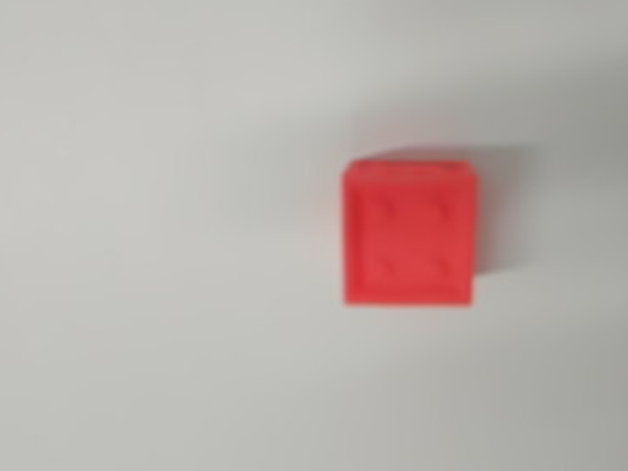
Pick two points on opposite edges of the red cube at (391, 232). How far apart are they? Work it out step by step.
Physical size ≈ 5.3 cm
Opposite edges: (343, 232), (475, 232)
Size in pixels = 475 − 343 = 132 px
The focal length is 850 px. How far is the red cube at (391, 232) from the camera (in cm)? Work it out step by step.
Depth = focal length × physical size ÷ size in pixels = 850 × 5.3 ÷ 132 = 34.1 cm
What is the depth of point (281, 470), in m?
0.43
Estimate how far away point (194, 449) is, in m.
0.43
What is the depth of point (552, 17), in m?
0.37
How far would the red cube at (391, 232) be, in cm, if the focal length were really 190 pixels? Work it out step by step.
Depth = focal length × physical size ÷ size in pixels = 190 × 5.3 ÷ 132 = 7.6 cm
